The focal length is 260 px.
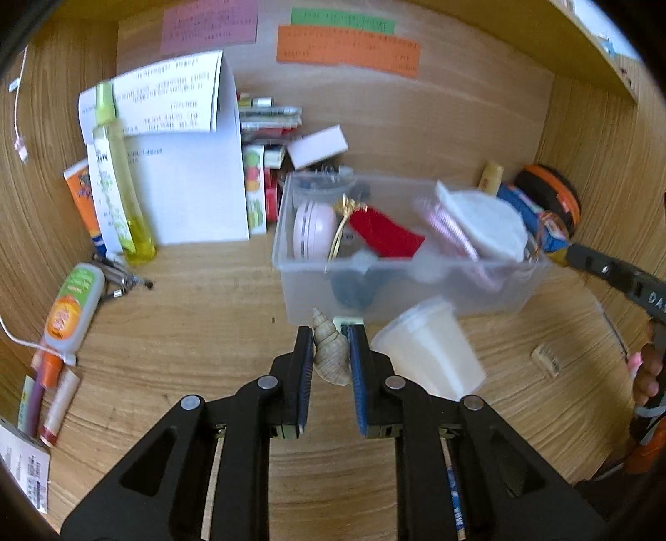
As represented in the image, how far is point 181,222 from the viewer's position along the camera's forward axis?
0.269m

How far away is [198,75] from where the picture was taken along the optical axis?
0.453ft

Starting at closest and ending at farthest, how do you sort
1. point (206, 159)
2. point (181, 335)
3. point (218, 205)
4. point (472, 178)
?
point (181, 335)
point (206, 159)
point (218, 205)
point (472, 178)

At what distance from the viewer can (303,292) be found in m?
0.182

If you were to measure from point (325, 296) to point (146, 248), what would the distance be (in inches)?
9.11

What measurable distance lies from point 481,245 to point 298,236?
16.4 cm

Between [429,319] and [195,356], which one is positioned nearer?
[429,319]

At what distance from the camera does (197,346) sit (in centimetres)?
18.5

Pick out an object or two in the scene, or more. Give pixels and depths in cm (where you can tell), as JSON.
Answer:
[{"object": "wooden tabletop", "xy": [200, 333], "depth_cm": 19.5}, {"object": "beige spiral seashell", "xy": [331, 354], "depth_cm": 11.9}, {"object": "clear plastic bin", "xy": [400, 266]}]

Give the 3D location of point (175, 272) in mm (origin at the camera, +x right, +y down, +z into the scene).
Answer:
(-176, 3, 247)

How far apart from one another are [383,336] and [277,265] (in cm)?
8.0

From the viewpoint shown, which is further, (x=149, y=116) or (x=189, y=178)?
(x=189, y=178)

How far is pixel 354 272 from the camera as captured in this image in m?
0.170

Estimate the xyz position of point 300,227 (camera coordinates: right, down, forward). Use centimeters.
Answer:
(-2.9, -3.8, 22.7)

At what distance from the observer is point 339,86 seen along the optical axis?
0.983 ft

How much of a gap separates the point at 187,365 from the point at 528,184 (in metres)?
0.573

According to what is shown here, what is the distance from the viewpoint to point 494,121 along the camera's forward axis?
34.3 cm

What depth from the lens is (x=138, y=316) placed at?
7.67 inches
